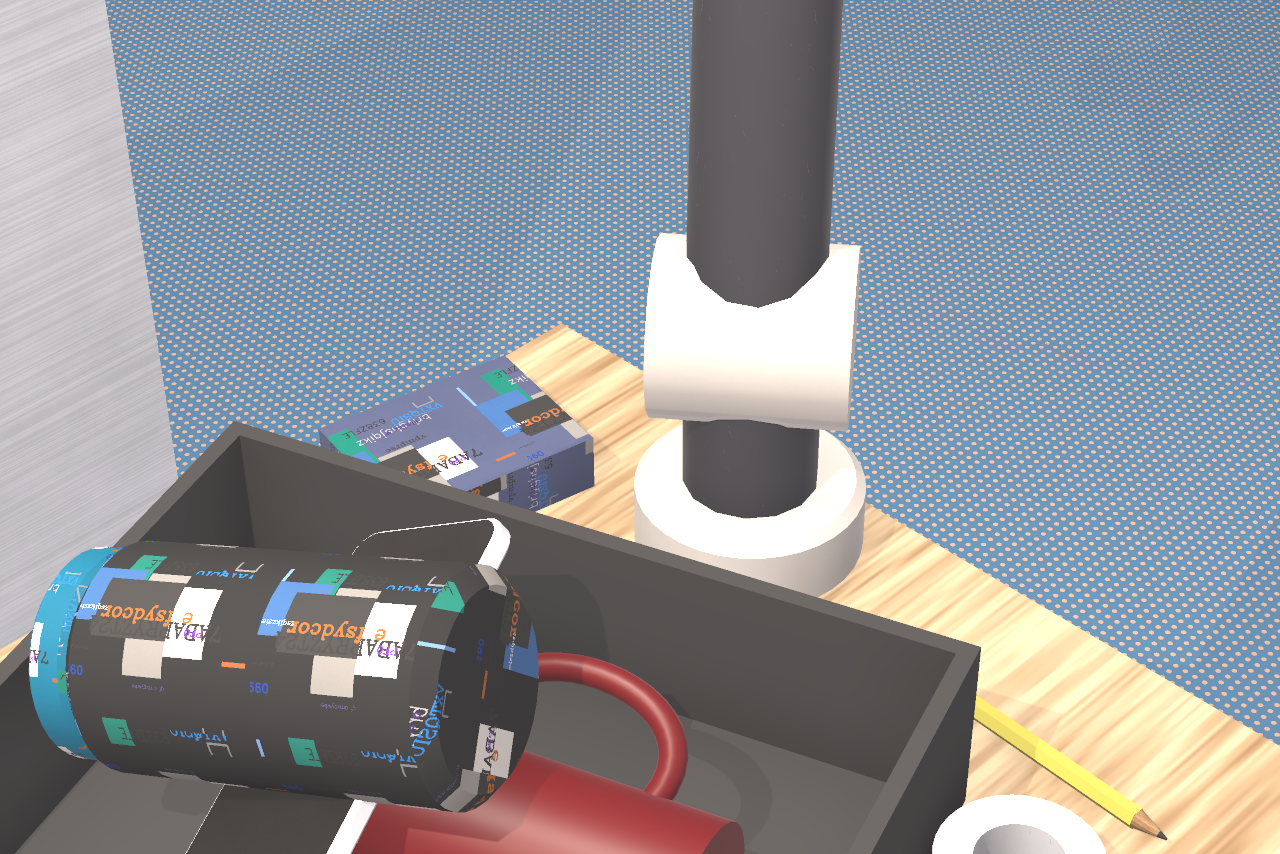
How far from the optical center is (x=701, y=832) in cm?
81.2

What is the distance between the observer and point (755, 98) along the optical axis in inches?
35.17

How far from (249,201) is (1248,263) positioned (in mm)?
927

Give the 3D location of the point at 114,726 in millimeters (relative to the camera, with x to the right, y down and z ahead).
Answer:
(-167, 95, 812)

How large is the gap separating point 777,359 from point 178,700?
0.855 feet

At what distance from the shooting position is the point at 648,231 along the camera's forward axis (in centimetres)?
235.8

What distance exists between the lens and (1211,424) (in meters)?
2.124

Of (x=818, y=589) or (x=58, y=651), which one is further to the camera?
(x=818, y=589)

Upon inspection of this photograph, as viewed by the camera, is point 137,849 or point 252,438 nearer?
point 137,849

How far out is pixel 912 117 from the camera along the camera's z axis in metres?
2.514

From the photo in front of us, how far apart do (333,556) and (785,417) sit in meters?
0.209

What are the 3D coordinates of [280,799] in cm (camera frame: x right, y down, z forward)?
(-11.7, 12.1, 82.6)

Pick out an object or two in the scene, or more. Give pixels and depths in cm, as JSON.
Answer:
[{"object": "jar", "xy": [289, 671], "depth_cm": 77.8}, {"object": "box", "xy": [476, 437], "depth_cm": 104.0}]

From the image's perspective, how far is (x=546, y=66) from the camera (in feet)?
8.519

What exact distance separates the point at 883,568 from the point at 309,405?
1.200 metres

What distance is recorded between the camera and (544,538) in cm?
92.4

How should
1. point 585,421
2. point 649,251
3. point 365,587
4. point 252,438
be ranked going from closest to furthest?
point 365,587, point 252,438, point 585,421, point 649,251

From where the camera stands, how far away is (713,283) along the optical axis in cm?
93.3
